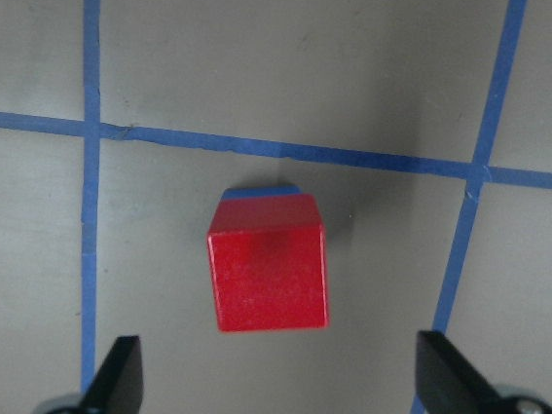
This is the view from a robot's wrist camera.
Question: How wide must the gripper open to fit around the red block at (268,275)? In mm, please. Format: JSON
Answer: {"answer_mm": 49}

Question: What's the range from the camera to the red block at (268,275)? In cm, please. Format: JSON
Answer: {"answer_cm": 19.2}

